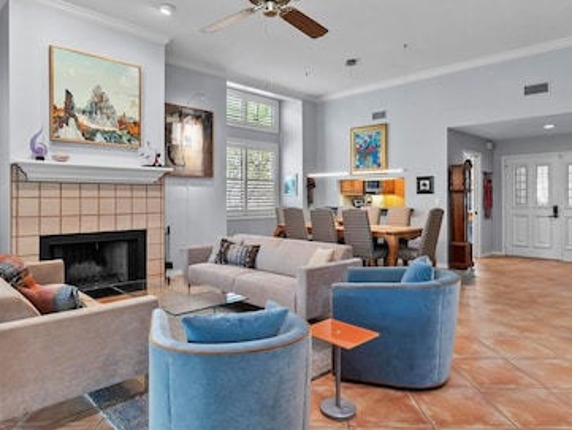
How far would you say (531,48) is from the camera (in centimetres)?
612

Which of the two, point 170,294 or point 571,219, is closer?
point 170,294

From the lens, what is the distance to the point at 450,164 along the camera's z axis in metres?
7.26

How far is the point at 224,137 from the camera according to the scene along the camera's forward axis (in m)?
7.01

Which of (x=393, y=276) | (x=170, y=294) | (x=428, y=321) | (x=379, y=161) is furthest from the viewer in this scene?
(x=379, y=161)

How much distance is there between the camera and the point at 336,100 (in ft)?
28.6

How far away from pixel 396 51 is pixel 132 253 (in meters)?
4.66

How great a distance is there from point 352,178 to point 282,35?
348 centimetres

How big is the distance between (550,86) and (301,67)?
11.8 feet

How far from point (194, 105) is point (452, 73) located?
424 cm

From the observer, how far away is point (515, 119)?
6.51 meters

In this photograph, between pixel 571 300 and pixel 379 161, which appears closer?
pixel 571 300

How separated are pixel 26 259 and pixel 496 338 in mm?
4563

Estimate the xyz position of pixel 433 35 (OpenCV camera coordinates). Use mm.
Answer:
(1931, -2370, 5630)

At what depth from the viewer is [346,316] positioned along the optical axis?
2.81m

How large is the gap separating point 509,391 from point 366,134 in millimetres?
6042

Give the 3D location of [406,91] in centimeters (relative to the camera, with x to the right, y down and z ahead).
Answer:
(213, -222, 764)

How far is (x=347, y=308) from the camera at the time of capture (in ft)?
9.20

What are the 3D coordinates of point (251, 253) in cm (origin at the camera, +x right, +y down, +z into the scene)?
(-39, 40, 462)

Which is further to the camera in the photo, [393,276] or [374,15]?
[374,15]

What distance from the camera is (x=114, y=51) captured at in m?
4.92

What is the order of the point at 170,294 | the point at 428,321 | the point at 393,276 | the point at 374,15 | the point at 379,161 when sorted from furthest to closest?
the point at 379,161
the point at 374,15
the point at 170,294
the point at 393,276
the point at 428,321

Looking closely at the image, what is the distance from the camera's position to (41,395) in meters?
2.10
